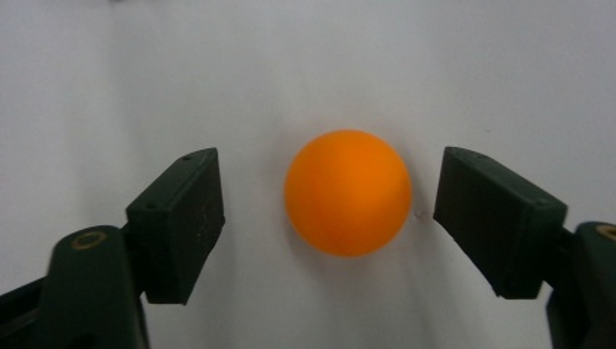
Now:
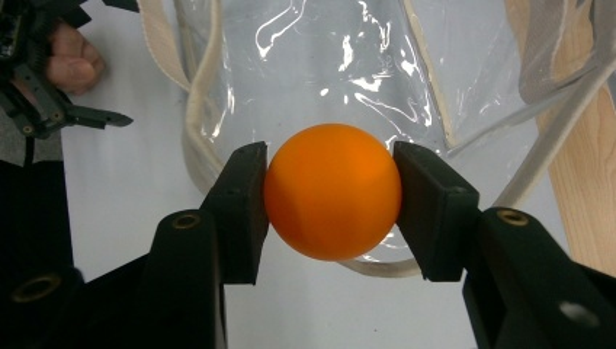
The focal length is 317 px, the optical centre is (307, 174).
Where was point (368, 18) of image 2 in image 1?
out of view
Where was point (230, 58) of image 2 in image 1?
out of view
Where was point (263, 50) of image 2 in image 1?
out of view
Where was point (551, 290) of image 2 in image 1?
on the gripper
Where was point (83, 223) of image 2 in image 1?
out of view
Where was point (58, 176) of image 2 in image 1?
out of view
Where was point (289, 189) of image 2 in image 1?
moved
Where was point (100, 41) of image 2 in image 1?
out of view
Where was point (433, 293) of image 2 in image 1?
out of view
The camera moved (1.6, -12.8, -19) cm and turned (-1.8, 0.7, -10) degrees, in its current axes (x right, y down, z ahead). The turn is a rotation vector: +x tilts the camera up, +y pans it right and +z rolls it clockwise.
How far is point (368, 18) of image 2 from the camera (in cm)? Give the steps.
Same point in image 1: out of view, so can't triangulate
Depth: about 34.0 cm
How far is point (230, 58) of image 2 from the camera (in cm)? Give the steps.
Same point in image 1: out of view, so can't triangulate
Depth: about 34.1 cm
